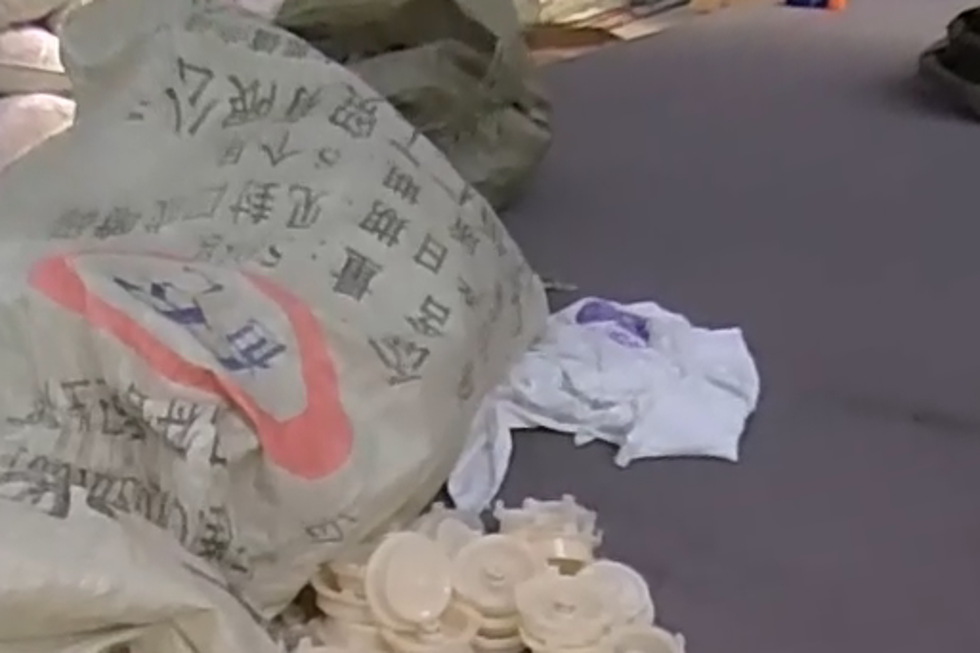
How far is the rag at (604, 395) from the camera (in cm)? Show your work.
Edge pixels: (460, 455), (759, 393)
True span ~ 24.4 cm
Span in the image = sqrt((759 - 460)**2 + (455 - 393)**2) = 305 px
Focal length ~ 1070 px
Distance = focal length * true span / span in the image = 1070 * 24.4 / 305 = 85.6 cm
